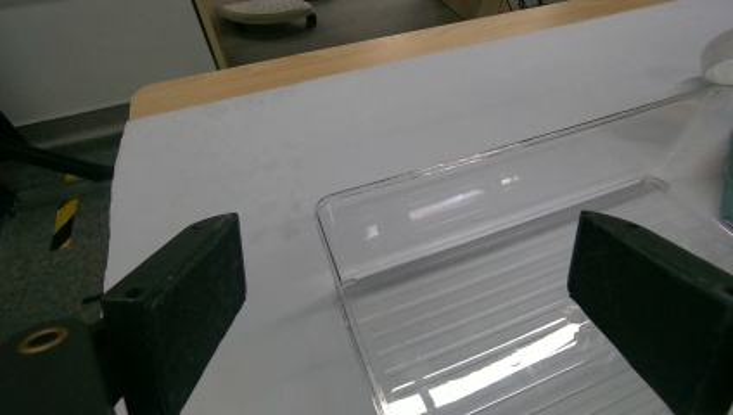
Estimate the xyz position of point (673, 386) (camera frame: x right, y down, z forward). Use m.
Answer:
(0.057, 0.034, 0.070)

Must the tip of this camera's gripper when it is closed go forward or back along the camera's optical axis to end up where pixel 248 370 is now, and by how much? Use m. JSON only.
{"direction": "forward", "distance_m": 0.096}

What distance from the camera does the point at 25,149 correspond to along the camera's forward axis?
1.335 m

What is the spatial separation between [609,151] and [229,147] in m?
0.407

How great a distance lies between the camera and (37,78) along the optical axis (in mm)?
1384

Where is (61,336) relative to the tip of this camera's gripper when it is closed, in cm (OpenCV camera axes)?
(-5.7, 1.3, -5.5)

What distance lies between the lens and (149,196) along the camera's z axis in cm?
30.7

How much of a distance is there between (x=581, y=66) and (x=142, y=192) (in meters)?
0.554

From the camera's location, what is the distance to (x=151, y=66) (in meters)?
1.451

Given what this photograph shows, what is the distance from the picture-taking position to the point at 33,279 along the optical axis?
3.723 feet

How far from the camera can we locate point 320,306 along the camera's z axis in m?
0.254

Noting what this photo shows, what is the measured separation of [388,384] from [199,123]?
0.340 meters

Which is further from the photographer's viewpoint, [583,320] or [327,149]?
[327,149]

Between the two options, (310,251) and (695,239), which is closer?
(310,251)

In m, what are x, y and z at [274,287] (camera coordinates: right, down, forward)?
(-0.064, 0.055, 0.259)

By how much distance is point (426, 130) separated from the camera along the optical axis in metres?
0.441

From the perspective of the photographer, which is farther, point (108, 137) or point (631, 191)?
point (108, 137)

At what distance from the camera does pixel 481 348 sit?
0.254 metres

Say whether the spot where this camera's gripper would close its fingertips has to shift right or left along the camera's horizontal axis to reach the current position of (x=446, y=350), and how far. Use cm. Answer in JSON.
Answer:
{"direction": "right", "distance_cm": 4.3}

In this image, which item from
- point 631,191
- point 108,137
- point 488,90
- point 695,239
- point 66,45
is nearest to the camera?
point 695,239

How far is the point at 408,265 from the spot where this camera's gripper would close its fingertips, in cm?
19.6

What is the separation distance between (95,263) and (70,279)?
0.079m

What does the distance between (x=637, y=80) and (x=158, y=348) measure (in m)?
0.612

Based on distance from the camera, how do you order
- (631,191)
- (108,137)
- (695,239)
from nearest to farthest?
(695,239), (631,191), (108,137)

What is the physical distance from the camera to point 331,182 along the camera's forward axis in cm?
37.6

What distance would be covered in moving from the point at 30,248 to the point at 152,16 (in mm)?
908

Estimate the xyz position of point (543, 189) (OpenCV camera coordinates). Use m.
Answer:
(0.188, -0.019, 0.399)
